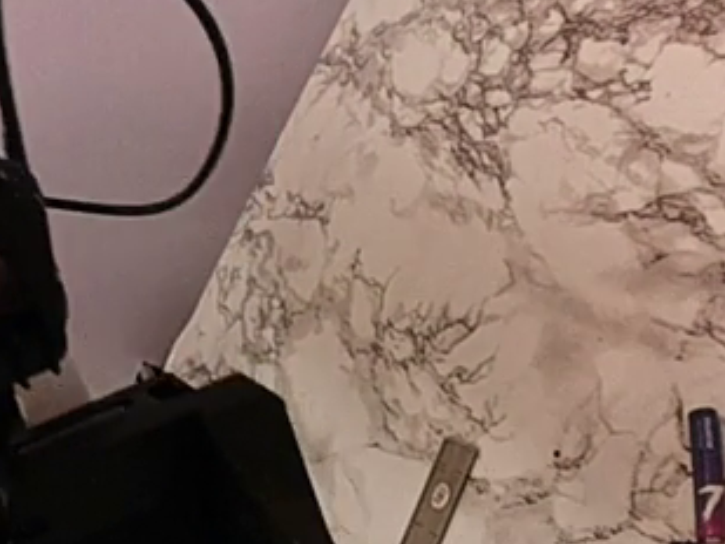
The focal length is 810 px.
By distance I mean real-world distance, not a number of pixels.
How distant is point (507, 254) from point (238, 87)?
1.462 feet

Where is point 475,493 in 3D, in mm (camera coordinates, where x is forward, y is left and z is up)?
(330, -49, -92)

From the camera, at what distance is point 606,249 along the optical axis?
32.4 cm

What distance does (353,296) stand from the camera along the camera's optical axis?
0.488 meters

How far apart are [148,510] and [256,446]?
0.033 m

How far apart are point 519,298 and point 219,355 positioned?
1.111 ft

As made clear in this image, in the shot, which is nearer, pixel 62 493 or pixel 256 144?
pixel 62 493

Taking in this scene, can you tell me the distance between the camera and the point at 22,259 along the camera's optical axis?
0.142m

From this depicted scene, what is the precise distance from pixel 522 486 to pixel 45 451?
0.198 meters

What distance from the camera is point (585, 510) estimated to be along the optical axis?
0.277 metres

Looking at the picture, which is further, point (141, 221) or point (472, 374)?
point (141, 221)

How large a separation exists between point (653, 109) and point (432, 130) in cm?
17.9

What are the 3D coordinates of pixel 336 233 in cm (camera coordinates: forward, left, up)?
(54.4, 1.7, 2.6)

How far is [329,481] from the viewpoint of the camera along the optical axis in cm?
42.7

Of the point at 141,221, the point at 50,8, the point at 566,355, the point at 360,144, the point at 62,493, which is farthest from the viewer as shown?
the point at 141,221

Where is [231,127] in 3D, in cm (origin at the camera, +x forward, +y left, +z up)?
(75.4, 12.2, 13.8)

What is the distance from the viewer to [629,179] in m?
0.327

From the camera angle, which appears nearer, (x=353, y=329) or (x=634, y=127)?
(x=634, y=127)

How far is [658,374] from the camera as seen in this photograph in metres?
0.275

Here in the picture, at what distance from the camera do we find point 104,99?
71.2 cm

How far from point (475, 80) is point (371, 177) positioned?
0.103 metres

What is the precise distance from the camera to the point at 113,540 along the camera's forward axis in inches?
7.16

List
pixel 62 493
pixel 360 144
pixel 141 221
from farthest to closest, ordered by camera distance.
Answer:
1. pixel 141 221
2. pixel 360 144
3. pixel 62 493
